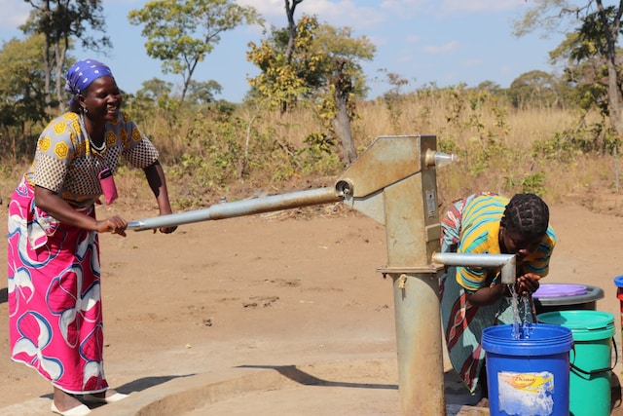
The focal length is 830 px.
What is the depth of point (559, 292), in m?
3.877
